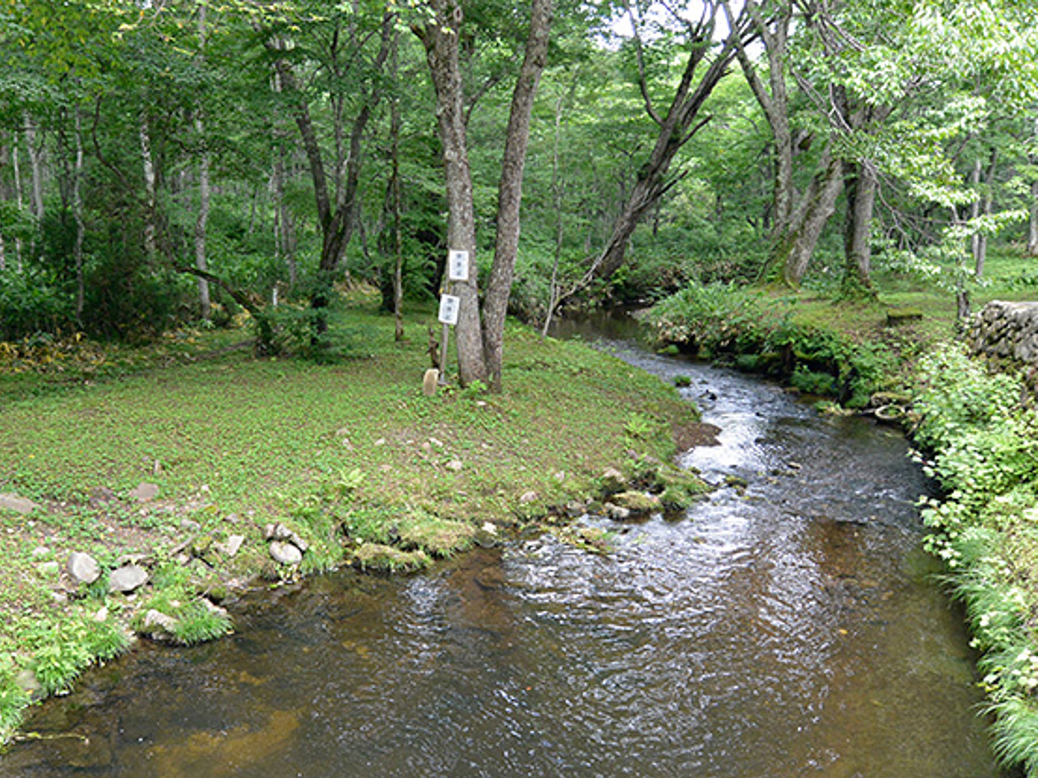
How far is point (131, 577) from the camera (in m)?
5.693
